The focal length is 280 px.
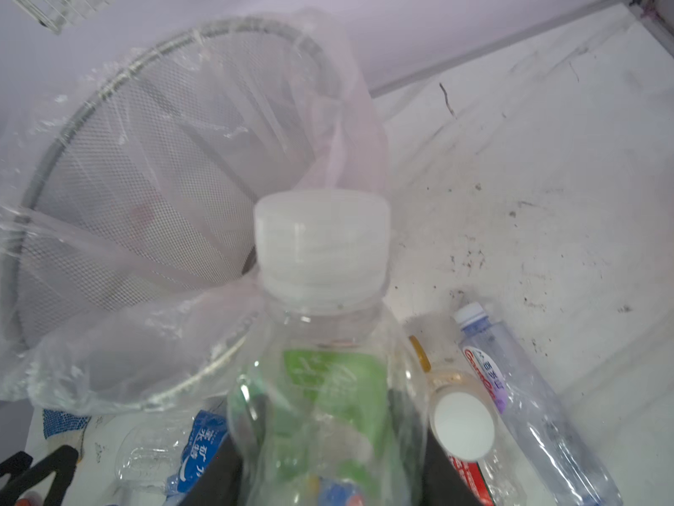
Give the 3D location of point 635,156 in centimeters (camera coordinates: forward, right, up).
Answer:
(36.6, 37.2, 11.3)

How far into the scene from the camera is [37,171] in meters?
0.22

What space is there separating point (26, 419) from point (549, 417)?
817mm

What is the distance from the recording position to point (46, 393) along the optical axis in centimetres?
14.0

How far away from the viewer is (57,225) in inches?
8.90

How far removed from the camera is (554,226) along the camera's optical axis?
1.200 ft

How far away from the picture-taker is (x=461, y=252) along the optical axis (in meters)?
0.39

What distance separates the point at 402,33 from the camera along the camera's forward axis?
457mm

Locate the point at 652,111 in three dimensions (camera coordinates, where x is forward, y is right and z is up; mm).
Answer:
(377, 405, 170)

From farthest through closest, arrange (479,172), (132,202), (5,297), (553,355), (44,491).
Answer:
(479,172)
(553,355)
(132,202)
(44,491)
(5,297)

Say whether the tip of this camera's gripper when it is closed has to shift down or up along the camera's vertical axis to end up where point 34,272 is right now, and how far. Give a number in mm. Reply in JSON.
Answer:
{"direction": "up", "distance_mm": 35}

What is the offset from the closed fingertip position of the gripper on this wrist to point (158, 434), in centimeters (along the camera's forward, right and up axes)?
(32.7, -26.4, -20.6)

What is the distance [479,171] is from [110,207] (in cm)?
45.6

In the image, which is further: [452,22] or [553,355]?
[452,22]

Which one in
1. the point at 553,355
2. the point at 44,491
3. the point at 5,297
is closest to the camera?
the point at 5,297

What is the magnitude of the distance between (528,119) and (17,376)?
57.8cm

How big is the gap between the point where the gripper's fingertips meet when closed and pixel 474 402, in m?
0.15

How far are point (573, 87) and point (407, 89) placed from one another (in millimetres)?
238

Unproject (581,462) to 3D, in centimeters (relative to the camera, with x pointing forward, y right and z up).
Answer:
(28.5, 23.2, -18.6)

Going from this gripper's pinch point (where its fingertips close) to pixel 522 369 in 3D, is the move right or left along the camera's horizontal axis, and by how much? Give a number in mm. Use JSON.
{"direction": "right", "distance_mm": 192}

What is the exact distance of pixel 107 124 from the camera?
0.809 ft

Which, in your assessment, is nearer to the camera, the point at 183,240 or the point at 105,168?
the point at 105,168

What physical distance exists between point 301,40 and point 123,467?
575mm

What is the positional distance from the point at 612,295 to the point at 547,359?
0.10 m

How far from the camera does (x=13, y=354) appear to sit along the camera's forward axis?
0.16 metres

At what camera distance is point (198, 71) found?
0.24 meters

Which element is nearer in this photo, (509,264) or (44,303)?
(44,303)
